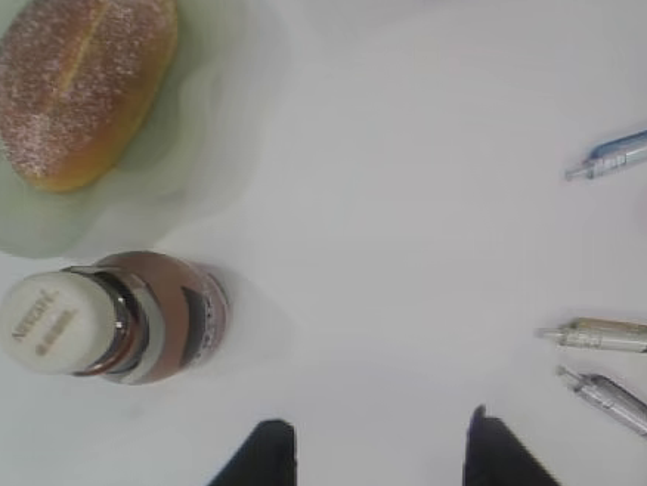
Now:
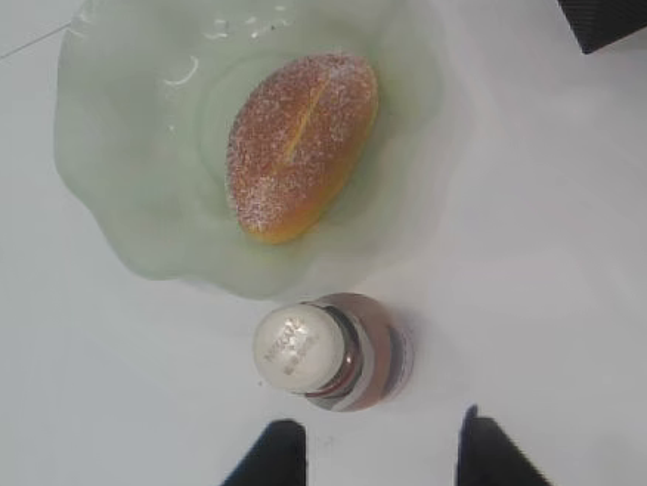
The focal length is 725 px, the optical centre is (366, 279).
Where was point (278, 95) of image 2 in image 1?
[50, 16]
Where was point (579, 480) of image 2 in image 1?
[397, 438]
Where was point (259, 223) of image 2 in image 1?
[36, 169]
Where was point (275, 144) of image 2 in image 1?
[48, 75]
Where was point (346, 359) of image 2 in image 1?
[120, 332]
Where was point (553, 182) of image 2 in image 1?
[372, 128]
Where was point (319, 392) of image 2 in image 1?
[94, 369]
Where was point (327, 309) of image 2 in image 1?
[95, 276]
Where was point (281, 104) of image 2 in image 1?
[53, 27]
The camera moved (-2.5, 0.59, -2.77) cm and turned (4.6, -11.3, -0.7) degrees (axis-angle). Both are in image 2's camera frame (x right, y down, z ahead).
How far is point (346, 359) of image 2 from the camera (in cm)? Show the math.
Same point in image 1: (120, 332)
Lens distortion: small
With the camera's turn undone = (120, 332) rotated by (-4.6, 11.3, 0.7) degrees = (269, 385)
Shift in x = 269 - 346 = -77 px
Pixels from centre = 269 - 366 = -97 px
Depth = (focal length · move right - pixels from centre · move ahead) / shift = (725 · (-2.5) - (-97) · (-2.77)) / (-77) = (-1812.5 - 268.69) / (-77) = -2081.19 / (-77) = 27.0 cm
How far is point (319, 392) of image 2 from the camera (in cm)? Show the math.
Same point in image 1: (94, 369)
Lens distortion: small
With the camera's turn undone = (94, 369) rotated by (-4.6, 11.3, 0.7) degrees = (244, 420)
Shift in x = 244 - 319 = -75 px
Pixels from centre = 244 - 366 = -122 px
Depth = (focal length · move right - pixels from centre · move ahead) / shift = (725 · (-2.5) - (-122) · (-2.77)) / (-75) = (-1812.5 - 337.94) / (-75) = -2150.44 / (-75) = 28.7 cm
